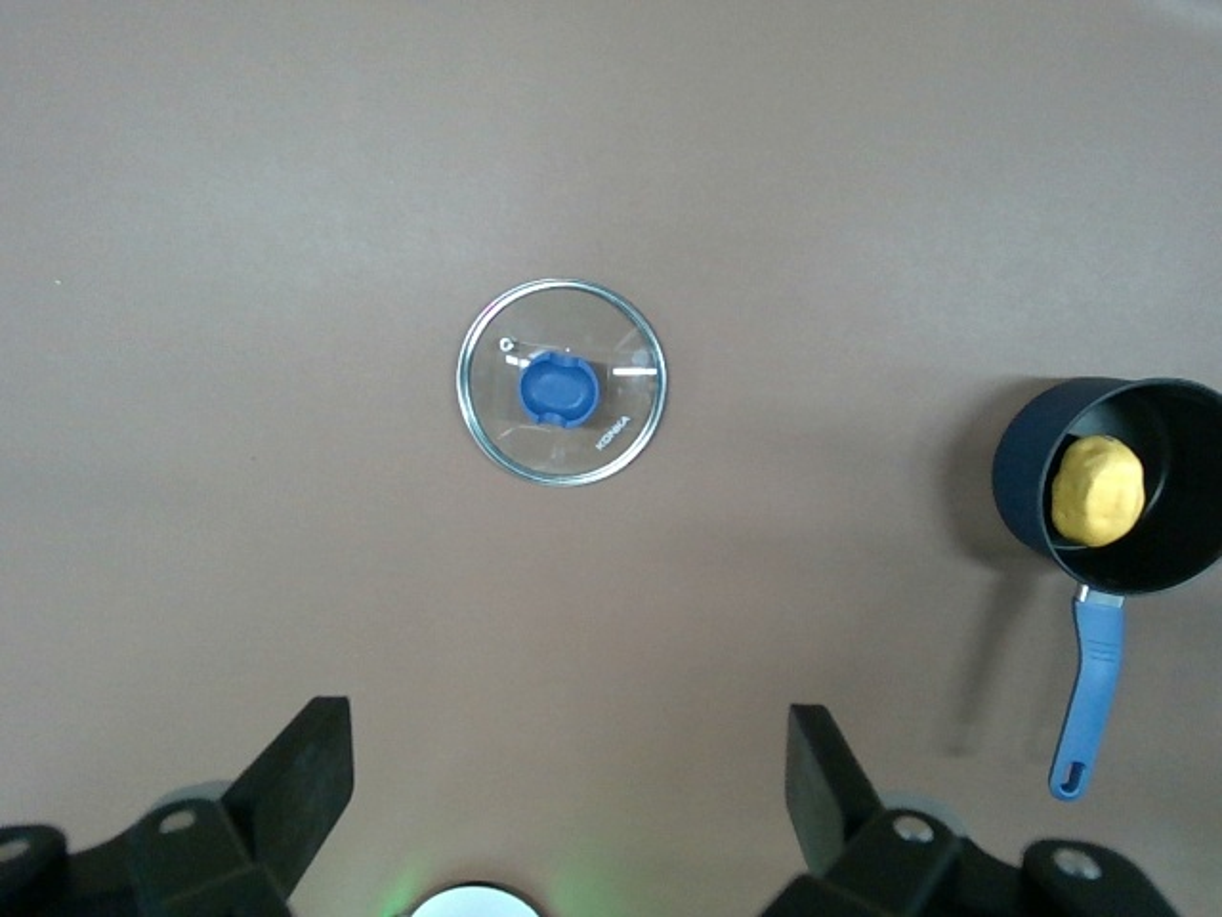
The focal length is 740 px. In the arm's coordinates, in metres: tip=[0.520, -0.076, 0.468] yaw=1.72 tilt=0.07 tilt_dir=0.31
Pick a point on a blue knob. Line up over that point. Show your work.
Blue knob: pixel (558, 386)
Where the gripper would land: (599, 455)
Error right in the image ≈ -0.029 m
Error up in the image ≈ 0.061 m
Image right, in the arm's axes = (cos(yaw), sin(yaw)) = (cos(1.72), sin(1.72)) = (-0.149, 0.989)
Image up, in the arm's axes = (-sin(yaw), cos(yaw)) = (-0.989, -0.149)
Move = error right * image right + error up * image up = -0.029 * (-0.149, 0.989) + 0.061 * (-0.989, -0.149) = (-0.056, -0.038) m
New position = tip + move = (0.520, -0.076) + (-0.056, -0.038) = (0.464, -0.114) m
Distance to move = sqrt((-0.056)^2 + (-0.038)^2) = 0.068 m
Lined up before moving (within 0.02 m)? 0.068 >= 0.02, so no
